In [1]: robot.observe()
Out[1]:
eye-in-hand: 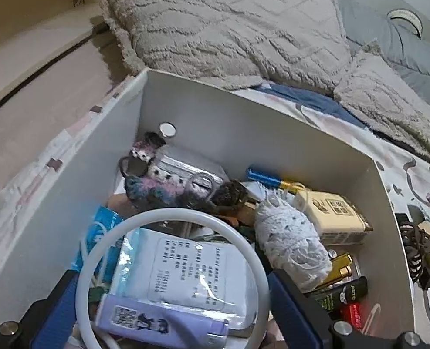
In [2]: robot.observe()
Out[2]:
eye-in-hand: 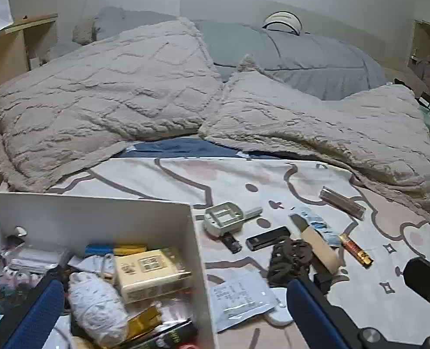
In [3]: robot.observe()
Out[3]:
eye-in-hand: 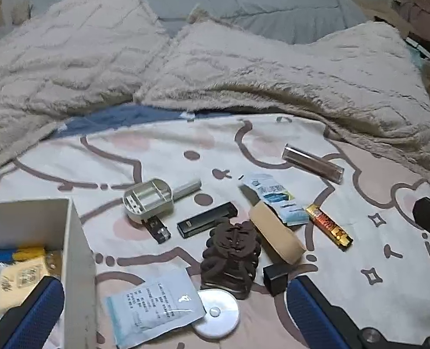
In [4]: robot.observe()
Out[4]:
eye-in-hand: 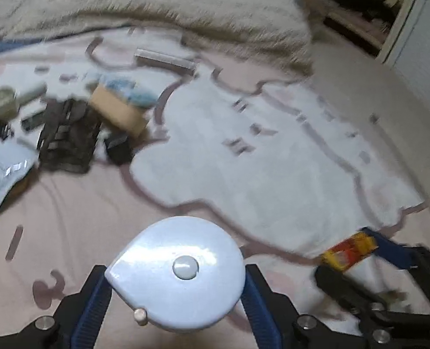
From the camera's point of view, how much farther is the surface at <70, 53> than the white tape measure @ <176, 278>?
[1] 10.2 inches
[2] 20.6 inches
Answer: [1]
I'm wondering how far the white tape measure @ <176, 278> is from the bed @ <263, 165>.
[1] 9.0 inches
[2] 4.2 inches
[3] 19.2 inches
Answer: [1]
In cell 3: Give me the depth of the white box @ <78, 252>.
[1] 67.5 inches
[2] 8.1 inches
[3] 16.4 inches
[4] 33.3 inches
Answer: [2]
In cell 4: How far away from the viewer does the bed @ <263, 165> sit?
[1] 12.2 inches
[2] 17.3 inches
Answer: [1]
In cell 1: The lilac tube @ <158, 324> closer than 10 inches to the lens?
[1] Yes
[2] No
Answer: [1]
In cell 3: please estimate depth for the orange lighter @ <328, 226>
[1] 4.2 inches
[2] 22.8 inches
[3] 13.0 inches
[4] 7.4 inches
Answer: [3]
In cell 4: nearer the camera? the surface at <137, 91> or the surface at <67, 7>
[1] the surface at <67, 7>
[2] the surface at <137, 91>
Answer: [2]
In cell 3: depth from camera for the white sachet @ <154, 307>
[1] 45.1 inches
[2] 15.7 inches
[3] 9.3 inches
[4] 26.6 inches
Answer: [3]
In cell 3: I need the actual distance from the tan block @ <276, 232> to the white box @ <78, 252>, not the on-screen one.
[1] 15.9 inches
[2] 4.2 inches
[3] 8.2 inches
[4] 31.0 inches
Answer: [3]
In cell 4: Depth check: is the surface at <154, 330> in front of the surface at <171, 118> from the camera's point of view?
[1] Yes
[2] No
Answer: [1]
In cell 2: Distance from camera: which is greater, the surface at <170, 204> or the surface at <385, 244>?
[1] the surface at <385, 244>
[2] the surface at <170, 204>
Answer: [1]
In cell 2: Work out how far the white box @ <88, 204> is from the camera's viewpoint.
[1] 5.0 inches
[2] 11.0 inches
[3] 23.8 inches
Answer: [2]
